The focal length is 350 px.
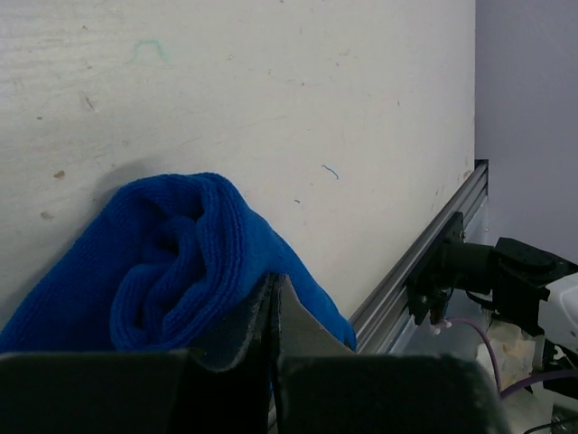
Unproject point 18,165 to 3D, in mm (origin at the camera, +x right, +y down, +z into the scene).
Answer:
(-93, -18, 117)

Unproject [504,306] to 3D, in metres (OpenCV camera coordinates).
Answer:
(0.247, 0.102, 0.411)

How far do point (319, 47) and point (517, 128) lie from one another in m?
0.531

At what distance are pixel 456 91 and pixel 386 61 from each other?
22.9 centimetres

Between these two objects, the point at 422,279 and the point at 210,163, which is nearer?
the point at 210,163

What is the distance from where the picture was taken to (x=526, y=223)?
26.41 inches

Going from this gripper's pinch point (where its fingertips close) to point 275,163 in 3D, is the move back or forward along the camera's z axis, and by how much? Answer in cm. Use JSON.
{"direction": "forward", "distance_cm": 6.9}

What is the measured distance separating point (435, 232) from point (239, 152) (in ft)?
1.161

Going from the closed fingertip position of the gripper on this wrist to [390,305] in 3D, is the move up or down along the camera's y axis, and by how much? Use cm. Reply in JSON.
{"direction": "down", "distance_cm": 6.6}

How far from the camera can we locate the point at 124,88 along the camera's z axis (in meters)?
0.142

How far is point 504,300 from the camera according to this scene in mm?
409

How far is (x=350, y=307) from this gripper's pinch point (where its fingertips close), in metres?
0.181

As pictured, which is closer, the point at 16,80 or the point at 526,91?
the point at 16,80

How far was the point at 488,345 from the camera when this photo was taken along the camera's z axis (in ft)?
1.870

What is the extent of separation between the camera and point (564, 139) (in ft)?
1.901

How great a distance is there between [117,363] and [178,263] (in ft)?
0.324

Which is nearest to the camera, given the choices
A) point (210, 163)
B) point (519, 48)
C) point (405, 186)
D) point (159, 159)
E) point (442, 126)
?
point (159, 159)

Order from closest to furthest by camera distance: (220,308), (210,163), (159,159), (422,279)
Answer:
(220,308), (159,159), (210,163), (422,279)

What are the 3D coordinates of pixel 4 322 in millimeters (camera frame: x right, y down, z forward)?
(-99, 35, 118)

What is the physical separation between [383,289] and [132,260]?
0.280 m

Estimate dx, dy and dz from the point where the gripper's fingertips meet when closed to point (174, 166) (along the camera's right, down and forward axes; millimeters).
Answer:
(-48, -49, 15)

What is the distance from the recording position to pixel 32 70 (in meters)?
0.118

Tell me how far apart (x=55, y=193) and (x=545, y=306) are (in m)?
0.429

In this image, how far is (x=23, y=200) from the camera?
11.9 centimetres

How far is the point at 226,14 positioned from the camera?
17.7cm

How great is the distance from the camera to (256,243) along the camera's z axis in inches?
5.12

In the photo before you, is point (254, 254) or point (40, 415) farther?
point (254, 254)
